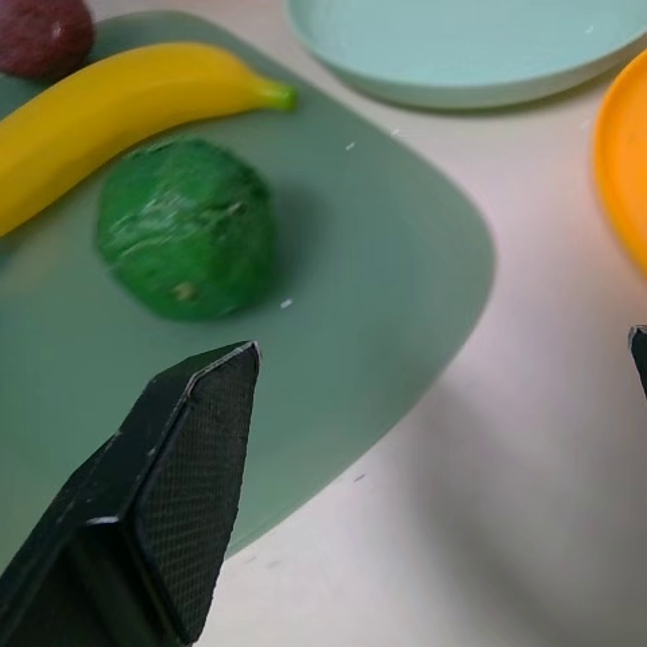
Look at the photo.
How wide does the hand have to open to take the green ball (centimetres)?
Approximately 5.5cm.
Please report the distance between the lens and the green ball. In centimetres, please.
Approximately 15.7cm.
